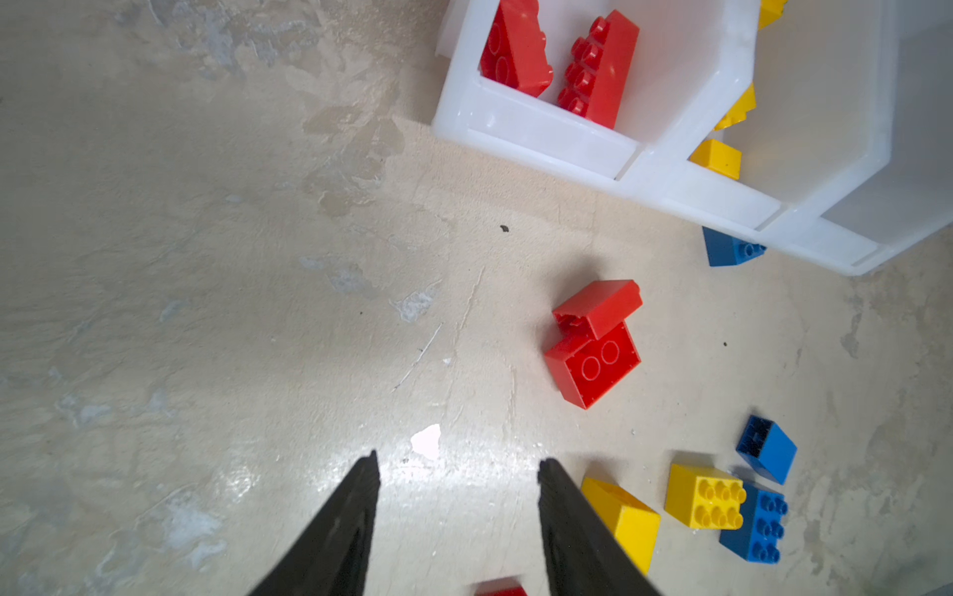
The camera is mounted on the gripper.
Query: How far does the hand need to go straight ahead to be even with the small blue lego @ (730, 247)? Report lengths in centimetres. Round it.
Result: 16 centimeters.
Query: How far left or right should I steer the arm to line up with the small blue lego @ (730, 247)? Report lengths in centimetres. Round it.
Result: Right: 20 centimeters.
